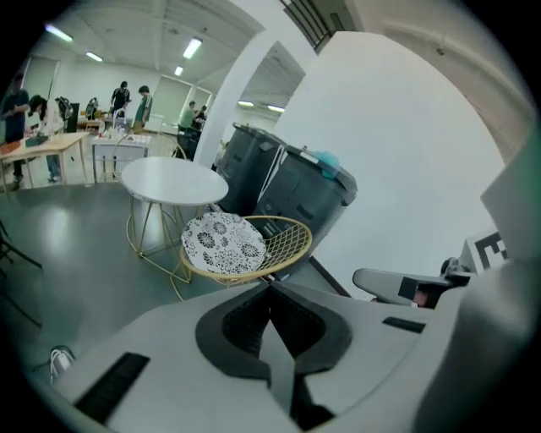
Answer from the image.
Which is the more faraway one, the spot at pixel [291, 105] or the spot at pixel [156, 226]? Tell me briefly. That would be the spot at pixel [291, 105].
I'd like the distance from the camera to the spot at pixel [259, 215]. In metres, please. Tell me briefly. I'd say 1.04 meters.
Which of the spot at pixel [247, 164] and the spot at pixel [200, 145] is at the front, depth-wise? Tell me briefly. The spot at pixel [247, 164] is in front.
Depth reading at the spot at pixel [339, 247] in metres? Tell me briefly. The camera is 1.39 meters from the spot at pixel [339, 247].
